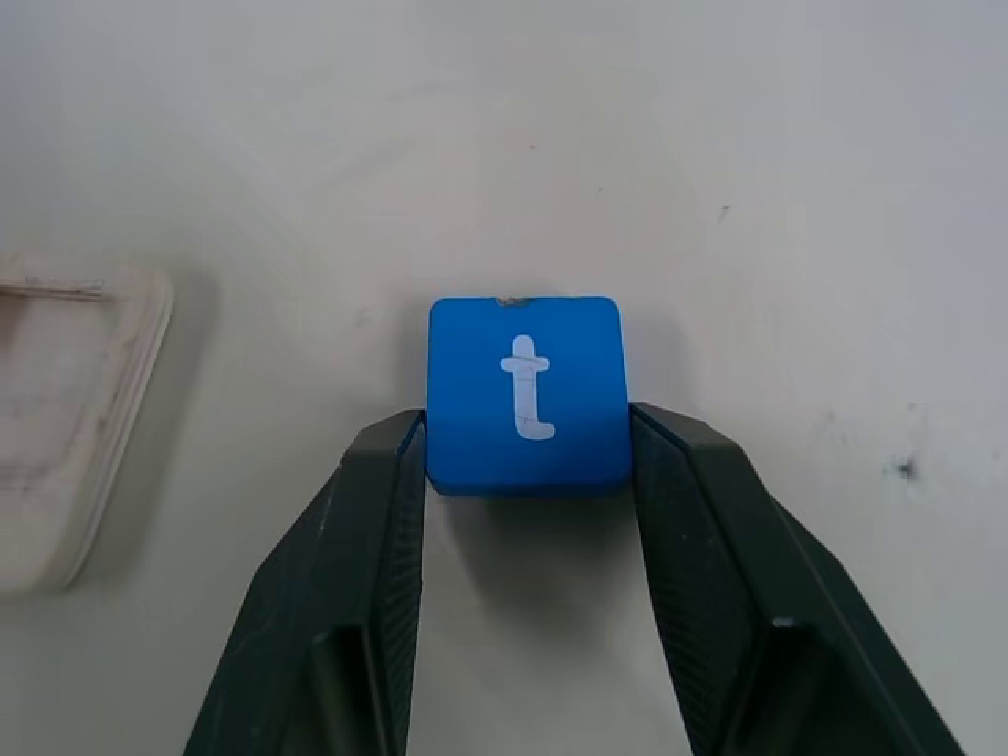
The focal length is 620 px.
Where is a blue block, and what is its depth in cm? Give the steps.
Position in the image: (526, 374)
Edge pixels: (427, 396), (626, 396)
Size in pixels = 626 - 427 = 199 px
Real size ~ 3.1 cm
Distance from the camera = focal length * real size / size in pixels = 620 * 3.1 / 199 = 9.7 cm
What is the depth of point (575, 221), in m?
0.14
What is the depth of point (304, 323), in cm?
12.6
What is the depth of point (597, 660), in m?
0.10
